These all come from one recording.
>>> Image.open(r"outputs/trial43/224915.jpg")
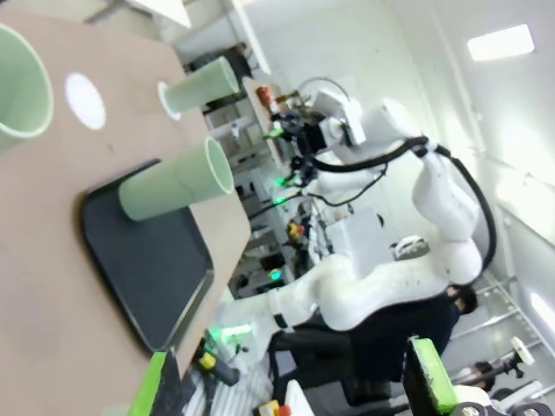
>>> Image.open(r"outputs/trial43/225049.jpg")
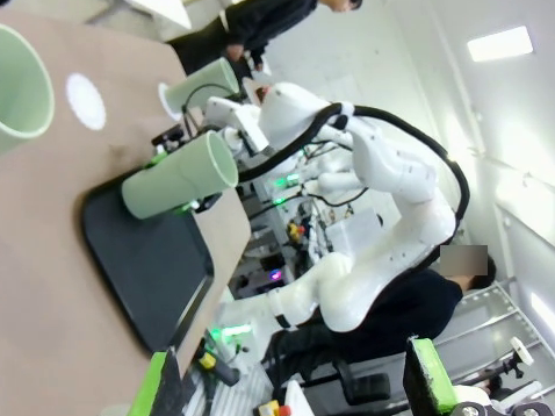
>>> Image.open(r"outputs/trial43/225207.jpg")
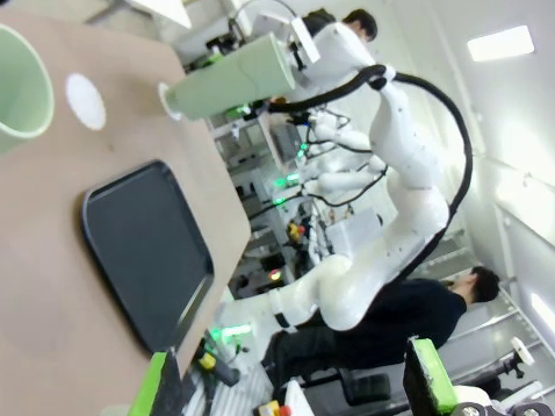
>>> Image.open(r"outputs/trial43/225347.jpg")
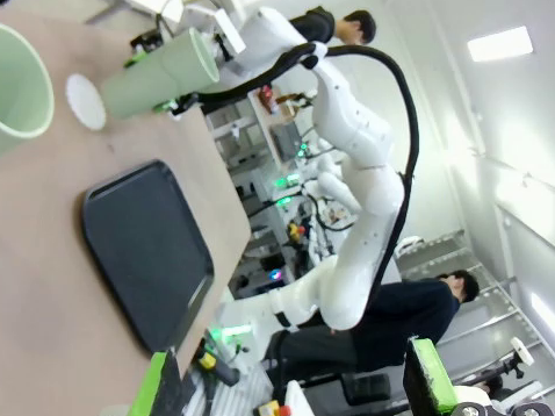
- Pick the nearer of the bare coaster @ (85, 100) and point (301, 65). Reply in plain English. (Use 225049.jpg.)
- Going with the bare coaster @ (85, 100).
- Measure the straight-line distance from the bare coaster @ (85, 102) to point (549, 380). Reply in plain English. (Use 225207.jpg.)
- It's about 4.70 m.
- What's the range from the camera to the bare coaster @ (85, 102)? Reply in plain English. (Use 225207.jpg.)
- Close to 0.62 m.
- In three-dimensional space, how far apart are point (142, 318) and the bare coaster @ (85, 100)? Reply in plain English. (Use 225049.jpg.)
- Somewhere around 0.36 m.
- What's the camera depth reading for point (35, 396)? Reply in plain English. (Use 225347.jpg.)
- Around 0.34 m.
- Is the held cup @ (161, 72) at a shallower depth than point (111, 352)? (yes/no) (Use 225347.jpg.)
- No
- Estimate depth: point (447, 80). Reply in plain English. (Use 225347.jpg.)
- Its depth is about 4.38 m.
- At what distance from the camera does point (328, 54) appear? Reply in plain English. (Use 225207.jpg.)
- Somewhere near 0.74 m.
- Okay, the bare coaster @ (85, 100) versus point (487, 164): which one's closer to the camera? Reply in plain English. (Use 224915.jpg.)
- Pretty sure it's the bare coaster @ (85, 100).
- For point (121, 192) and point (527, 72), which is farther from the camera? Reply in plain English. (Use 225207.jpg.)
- It's point (527, 72).
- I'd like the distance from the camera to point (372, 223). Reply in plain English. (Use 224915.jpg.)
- I'd estimate 3.01 m.
